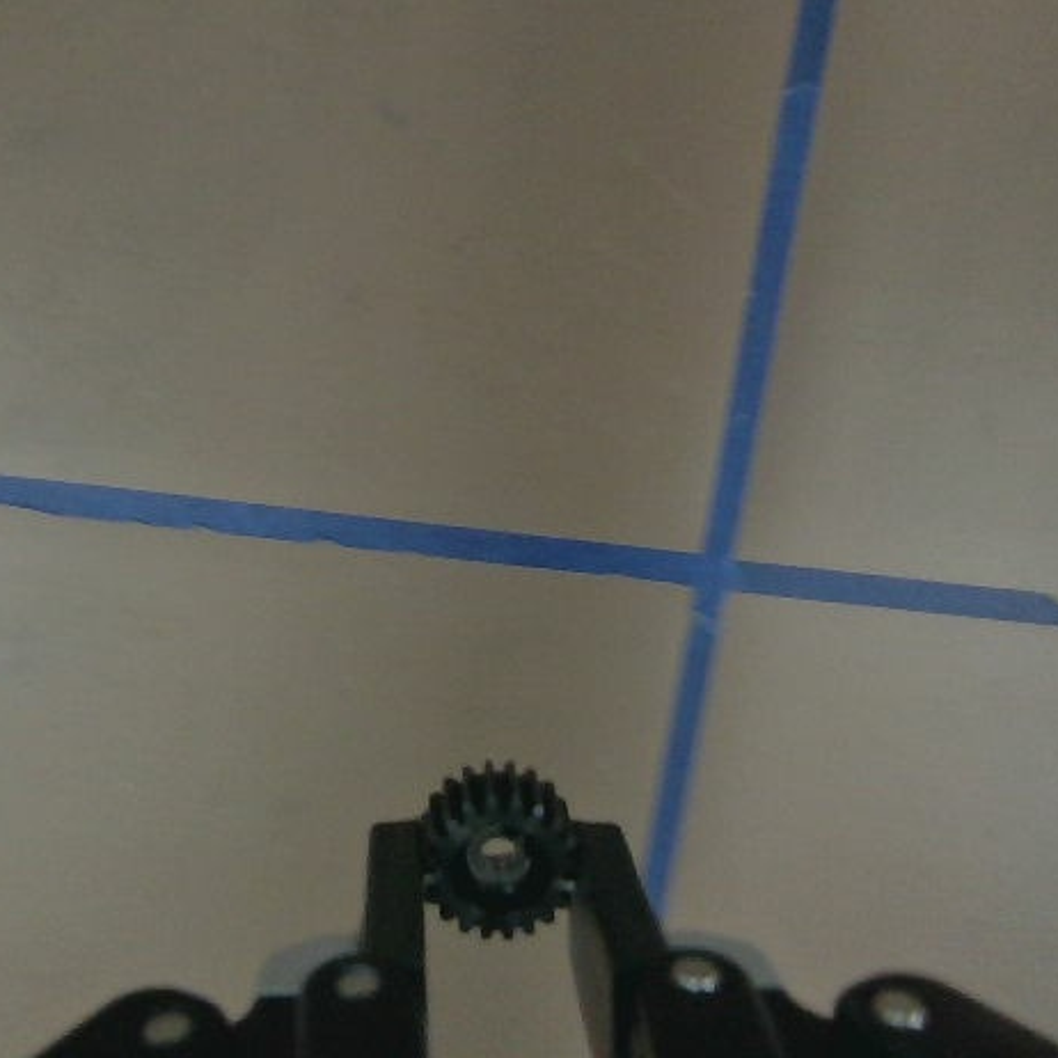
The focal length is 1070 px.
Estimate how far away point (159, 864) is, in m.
0.337
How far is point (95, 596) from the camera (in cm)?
31.3
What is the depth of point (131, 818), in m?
0.333
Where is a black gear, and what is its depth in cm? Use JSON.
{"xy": [495, 827], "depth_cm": 15.1}
